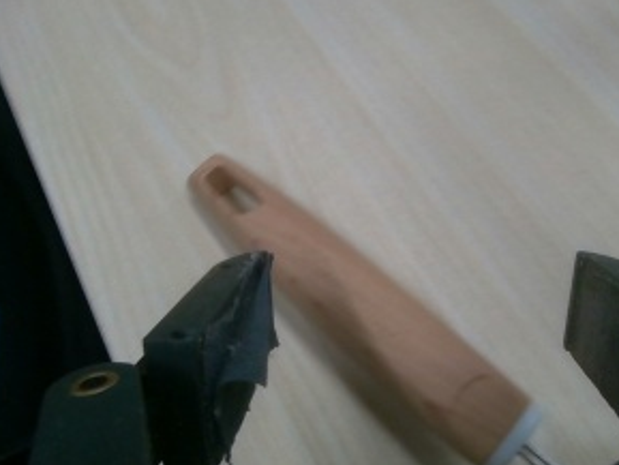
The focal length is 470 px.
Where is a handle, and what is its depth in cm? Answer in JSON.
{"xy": [474, 408], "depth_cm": 10.5}
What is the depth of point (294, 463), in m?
0.123
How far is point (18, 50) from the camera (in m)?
0.174
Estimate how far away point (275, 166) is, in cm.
16.1
